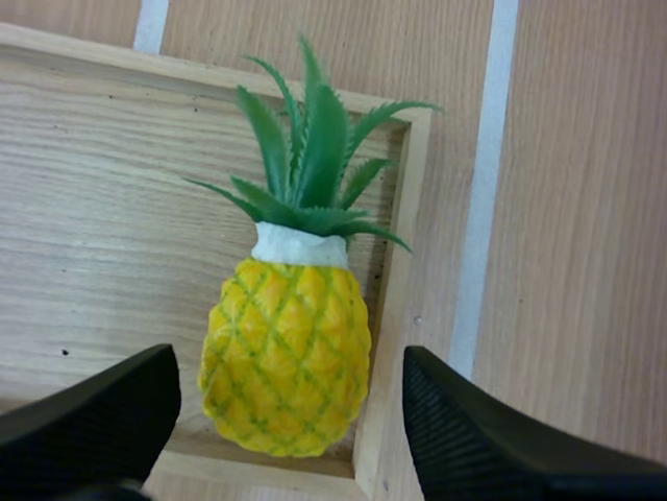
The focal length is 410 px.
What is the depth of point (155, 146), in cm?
17.3
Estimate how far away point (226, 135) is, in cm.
17.4
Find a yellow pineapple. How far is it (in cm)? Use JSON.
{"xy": [287, 354], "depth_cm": 11.5}
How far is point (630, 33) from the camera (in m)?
0.20
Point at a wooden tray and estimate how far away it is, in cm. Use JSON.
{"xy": [94, 209], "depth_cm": 17.0}
